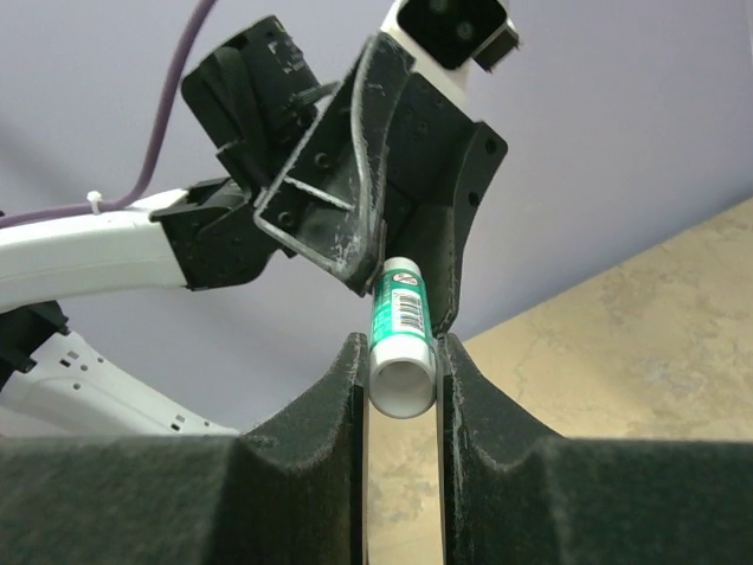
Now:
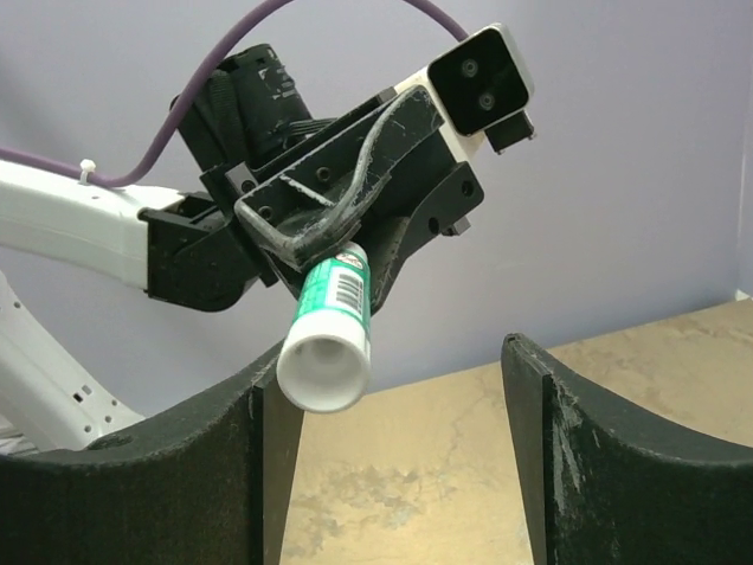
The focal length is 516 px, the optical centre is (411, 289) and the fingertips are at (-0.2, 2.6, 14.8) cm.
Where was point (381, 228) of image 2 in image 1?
[425, 224]
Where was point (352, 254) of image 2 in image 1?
[405, 271]
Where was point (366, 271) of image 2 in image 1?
[421, 286]
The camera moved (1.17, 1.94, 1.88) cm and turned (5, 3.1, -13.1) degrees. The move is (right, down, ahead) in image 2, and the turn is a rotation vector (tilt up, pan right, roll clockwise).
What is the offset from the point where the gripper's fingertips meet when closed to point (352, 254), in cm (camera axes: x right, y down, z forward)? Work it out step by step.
Same point in image 1: (405, 271)
Lens distortion: small
Without the rotation = (405, 271) rotated by (-5, -3.1, 13.1) degrees = (376, 312)
Disparity in y = 312 - 254 = 58 px
Pixels from centre = 312 - 289 = 23 px
Depth = (focal length * move down - pixels from centre * move ahead) / disparity = (516 * 1.94 - 23 * 1.88) / 58 = (1001.04 - 43.24) / 58 = 957.8 / 58 = 16.5 cm
Right of the camera = (x - centre x) * depth / focal length = (352 - 411) * 16.5 / 516 = -1.9 cm
Down from the camera = (y - centre y) * depth / focal length = (254 - 289) * 16.5 / 516 = -1.1 cm
From the fingertips = (right, down, depth) - fingertips = (-1.9, -1.1, 16.5) - (-0.2, 2.6, 14.8) = (-1.7, -3.7, 1.7) cm
Between the fingers? no
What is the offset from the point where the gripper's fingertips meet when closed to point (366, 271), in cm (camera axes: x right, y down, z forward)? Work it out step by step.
Same point in image 1: (421, 286)
Lens distortion: small
Without the rotation = (421, 286) rotated by (-5, -3.1, 13.1) degrees = (389, 330)
Disparity in y = 330 - 271 = 59 px
Pixels from centre = 330 - 289 = 41 px
Depth = (focal length * move down - pixels from centre * move ahead) / disparity = (516 * 1.94 - 41 * 1.88) / 59 = (1001.04 - 77.08) / 59 = 923.96 / 59 = 15.7 cm
Right of the camera = (x - centre x) * depth / focal length = (366 - 411) * 15.7 / 516 = -1.4 cm
Down from the camera = (y - centre y) * depth / focal length = (271 - 289) * 15.7 / 516 = -0.5 cm
From the fingertips = (right, down, depth) - fingertips = (-1.4, -0.5, 15.7) - (-0.2, 2.6, 14.8) = (-1.2, -3.1, 0.9) cm
Between the fingers? no
